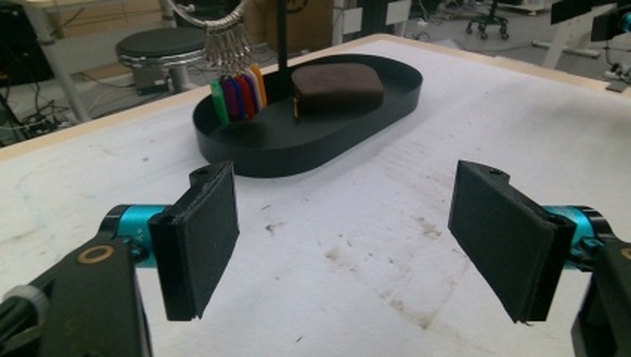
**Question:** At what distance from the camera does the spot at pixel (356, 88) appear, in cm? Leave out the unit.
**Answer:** 38

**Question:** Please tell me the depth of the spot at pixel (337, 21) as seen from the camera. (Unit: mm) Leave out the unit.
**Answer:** 2150

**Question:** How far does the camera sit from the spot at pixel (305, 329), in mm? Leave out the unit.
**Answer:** 177

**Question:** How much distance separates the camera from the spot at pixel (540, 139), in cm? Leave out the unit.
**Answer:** 34

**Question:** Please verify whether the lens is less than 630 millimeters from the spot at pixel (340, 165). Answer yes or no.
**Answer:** Yes.

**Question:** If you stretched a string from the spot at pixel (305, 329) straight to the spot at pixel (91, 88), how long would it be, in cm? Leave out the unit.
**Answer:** 241

